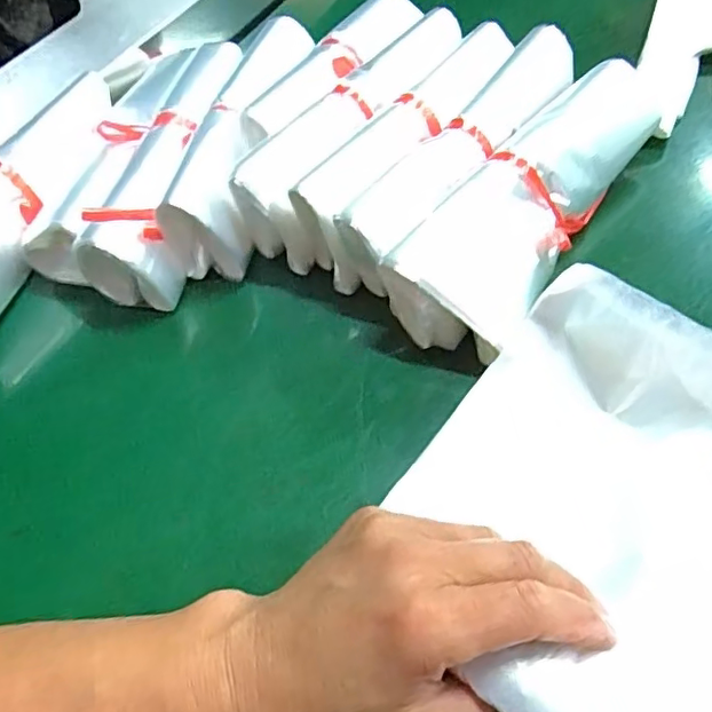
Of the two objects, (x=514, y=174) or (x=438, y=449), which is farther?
(x=514, y=174)

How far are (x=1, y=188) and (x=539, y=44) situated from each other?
351 millimetres

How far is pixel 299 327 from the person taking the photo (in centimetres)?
38.1

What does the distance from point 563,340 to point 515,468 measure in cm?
6.6

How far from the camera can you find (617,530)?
0.902ft

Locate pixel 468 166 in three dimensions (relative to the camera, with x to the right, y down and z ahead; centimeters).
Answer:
(6.3, -10.5, 35.4)

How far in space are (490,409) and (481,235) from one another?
0.301ft

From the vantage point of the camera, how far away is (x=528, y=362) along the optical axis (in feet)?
1.016

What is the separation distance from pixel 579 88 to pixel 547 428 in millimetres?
214

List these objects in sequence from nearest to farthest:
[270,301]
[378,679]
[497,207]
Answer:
[378,679] < [497,207] < [270,301]

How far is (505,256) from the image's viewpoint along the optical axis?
331 mm

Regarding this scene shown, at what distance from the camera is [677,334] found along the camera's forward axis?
271 millimetres

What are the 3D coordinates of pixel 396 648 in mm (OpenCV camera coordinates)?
(13, 93, 209)

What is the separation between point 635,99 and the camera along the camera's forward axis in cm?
38.8

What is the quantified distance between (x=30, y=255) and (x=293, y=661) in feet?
1.027

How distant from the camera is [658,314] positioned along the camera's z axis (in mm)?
275

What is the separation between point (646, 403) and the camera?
0.286 metres

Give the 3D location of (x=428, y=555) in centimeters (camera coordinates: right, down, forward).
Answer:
(2.5, 6.8, 22.3)

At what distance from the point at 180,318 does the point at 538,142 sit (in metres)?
0.235

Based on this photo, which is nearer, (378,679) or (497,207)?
(378,679)

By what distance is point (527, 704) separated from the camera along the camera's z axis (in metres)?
0.216

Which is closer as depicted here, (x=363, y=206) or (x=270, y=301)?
(x=363, y=206)

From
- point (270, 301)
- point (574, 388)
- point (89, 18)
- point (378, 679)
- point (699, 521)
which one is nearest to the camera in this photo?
point (378, 679)
